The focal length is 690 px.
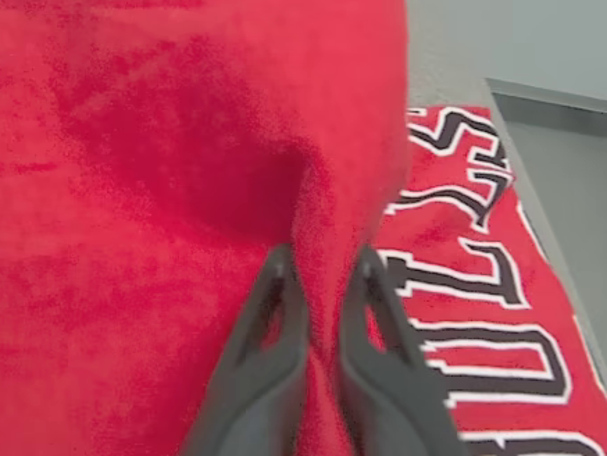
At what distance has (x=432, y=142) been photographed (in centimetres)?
24.4

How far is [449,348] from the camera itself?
193 millimetres

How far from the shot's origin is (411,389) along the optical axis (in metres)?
0.075

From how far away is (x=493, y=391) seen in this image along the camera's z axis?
189 millimetres

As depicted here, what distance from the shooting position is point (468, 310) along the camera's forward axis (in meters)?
0.205

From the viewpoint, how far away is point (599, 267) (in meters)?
0.795

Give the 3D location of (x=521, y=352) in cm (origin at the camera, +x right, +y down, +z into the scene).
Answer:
(6.5, 3.7, 20.1)

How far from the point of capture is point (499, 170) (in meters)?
0.249

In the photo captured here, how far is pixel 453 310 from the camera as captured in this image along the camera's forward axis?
0.666ft

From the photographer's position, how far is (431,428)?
7.0 centimetres
